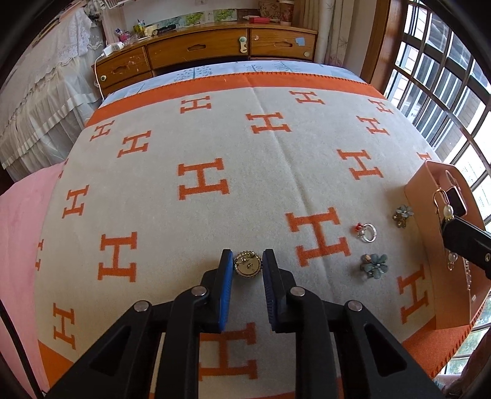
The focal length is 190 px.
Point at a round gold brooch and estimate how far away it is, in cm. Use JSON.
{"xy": [247, 265], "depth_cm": 12.5}
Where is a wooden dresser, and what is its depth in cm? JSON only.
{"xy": [199, 52], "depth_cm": 65.7}
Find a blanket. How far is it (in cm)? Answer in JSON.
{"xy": [215, 184], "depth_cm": 16.8}
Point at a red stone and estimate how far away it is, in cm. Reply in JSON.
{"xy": [366, 232], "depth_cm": 14.0}
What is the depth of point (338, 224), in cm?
14.6
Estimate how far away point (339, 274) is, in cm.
12.5
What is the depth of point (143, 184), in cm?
17.1
